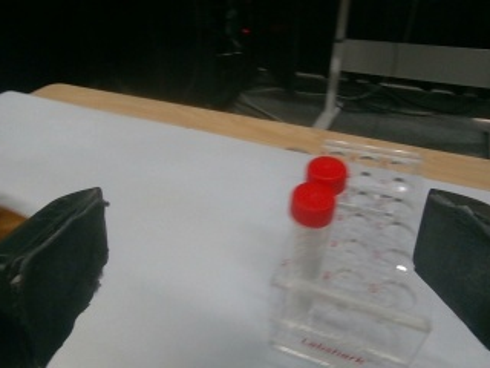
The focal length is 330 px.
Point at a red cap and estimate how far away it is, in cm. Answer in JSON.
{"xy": [313, 197], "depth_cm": 15.0}
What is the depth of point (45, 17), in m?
1.36
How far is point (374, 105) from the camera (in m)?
1.82
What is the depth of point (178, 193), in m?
0.36
